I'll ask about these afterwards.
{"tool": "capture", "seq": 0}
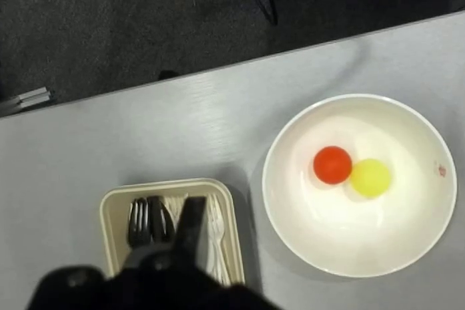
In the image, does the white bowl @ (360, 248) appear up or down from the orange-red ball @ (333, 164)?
Down
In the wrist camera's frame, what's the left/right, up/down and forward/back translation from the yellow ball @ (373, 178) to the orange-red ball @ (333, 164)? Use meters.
Left by 0.039 meters; up by 0.014 meters; forward by 0.004 meters
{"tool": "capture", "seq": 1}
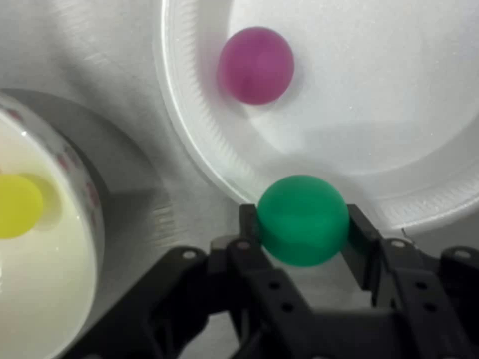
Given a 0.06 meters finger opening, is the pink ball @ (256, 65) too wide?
No
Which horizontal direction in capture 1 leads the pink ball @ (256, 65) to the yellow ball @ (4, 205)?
Left
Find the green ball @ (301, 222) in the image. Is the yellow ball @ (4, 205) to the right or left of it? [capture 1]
Left
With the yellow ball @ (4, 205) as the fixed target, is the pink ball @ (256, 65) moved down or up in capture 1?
Down
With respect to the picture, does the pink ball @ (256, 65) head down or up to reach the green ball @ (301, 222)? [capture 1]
Down
